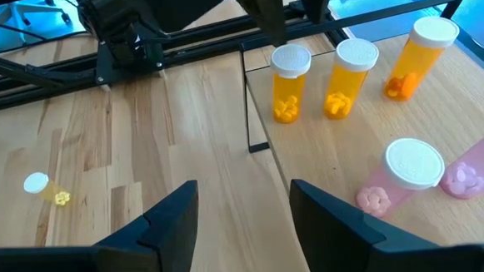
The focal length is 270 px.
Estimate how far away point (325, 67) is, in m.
0.258
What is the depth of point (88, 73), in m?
0.487
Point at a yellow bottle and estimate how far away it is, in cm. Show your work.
Position in the image: (435, 32)
Endpoints: (404, 47), (431, 67)
Size in the image = sqrt((431 - 404)**2 + (67 - 47)**2) = 34 px
True size ~ 2.5 cm
Distance = focal length * true size / size in the image = 270 * 2.5 / 34 = 19.9 cm
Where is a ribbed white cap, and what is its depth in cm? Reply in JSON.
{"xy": [414, 165], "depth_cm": 13.2}
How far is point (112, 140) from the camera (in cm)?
42.9
